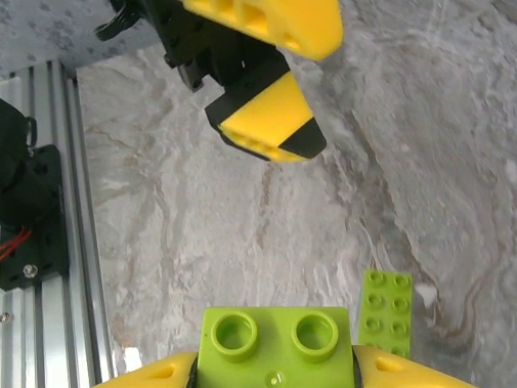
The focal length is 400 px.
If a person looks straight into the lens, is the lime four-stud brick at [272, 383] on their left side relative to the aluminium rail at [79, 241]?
Yes.
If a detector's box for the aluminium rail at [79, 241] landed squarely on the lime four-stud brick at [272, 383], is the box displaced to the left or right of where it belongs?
Right.
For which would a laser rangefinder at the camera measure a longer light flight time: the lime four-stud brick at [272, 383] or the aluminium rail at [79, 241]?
The aluminium rail.
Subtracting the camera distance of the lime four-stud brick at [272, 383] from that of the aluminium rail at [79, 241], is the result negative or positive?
Positive.
